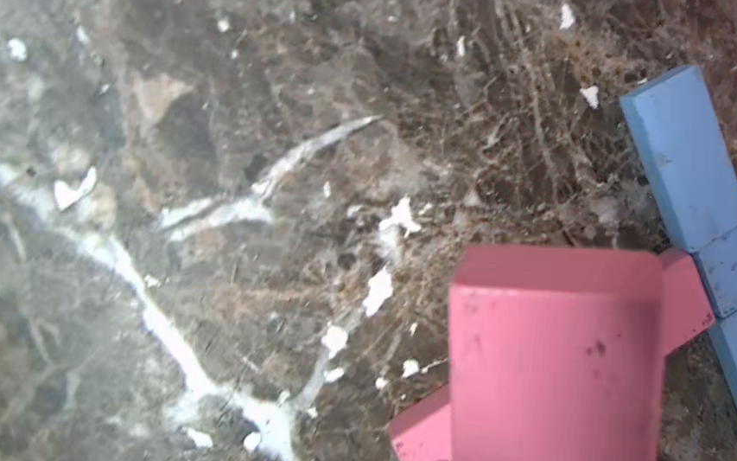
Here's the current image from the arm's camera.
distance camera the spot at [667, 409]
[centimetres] 22.0 cm.
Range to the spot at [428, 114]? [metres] 0.197 m.
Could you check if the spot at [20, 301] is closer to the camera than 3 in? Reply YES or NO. NO.
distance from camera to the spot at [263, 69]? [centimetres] 19.5 cm.
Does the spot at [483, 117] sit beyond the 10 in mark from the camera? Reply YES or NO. NO.
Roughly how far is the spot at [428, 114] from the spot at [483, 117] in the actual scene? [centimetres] 1.9 cm.
